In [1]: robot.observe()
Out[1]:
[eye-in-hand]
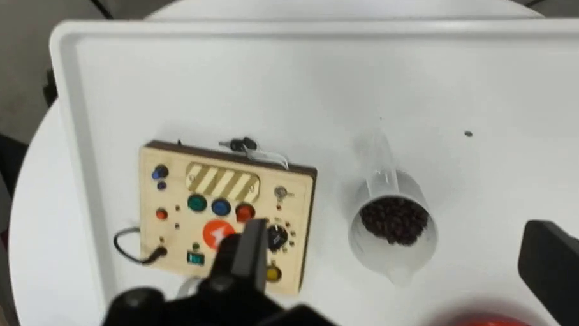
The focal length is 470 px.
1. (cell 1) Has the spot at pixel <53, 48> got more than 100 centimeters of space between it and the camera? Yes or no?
no
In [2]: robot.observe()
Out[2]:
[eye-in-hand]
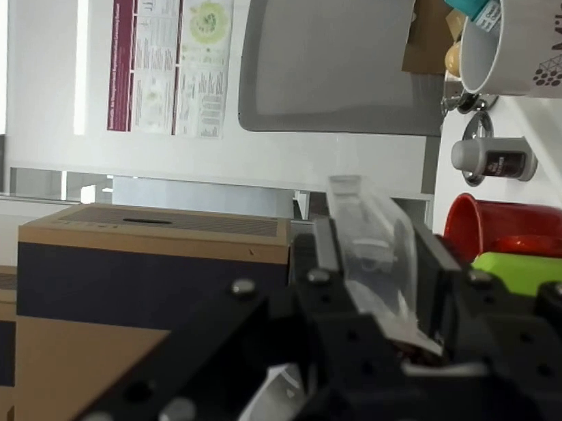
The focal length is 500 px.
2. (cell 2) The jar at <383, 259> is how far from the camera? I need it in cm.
16 centimeters
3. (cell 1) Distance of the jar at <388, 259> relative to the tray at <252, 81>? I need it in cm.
24 centimeters
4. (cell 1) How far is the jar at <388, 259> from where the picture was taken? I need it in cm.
48 centimeters
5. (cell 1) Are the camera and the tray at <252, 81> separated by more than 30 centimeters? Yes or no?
yes
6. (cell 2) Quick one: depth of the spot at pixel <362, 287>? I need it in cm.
16 centimeters
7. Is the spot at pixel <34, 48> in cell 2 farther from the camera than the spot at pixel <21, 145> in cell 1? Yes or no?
yes
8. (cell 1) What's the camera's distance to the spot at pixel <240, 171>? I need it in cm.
51 centimeters
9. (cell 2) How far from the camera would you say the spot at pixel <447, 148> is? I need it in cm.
75 centimeters
